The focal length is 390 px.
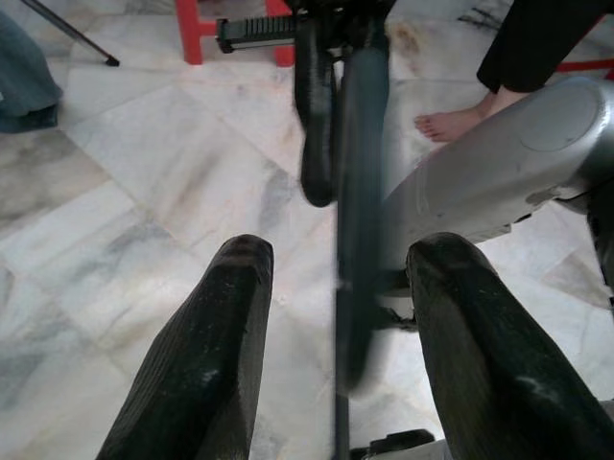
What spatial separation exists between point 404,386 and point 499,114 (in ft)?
2.141

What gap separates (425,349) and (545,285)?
1.017m

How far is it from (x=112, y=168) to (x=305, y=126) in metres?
1.004

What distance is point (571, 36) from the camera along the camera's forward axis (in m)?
0.852

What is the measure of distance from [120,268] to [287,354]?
0.439 m

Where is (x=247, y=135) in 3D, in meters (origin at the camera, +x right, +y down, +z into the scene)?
(-0.173, -0.258, 1.071)

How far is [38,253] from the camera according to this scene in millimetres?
932

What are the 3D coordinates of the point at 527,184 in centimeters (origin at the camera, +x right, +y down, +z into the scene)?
(14.8, -3.1, 26.7)

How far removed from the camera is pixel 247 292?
0.231ft

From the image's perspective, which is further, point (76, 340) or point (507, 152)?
point (76, 340)

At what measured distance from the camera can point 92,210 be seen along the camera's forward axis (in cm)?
97.5

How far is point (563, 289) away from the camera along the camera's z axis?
949mm

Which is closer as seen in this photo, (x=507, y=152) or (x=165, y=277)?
(x=507, y=152)

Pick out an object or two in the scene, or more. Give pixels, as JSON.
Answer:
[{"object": "hanger", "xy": [350, 220]}]

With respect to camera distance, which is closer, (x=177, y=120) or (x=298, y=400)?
(x=298, y=400)

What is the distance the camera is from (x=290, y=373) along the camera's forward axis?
816 mm

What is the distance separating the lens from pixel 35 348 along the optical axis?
84.5 centimetres

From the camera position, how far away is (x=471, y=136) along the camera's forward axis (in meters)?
0.298
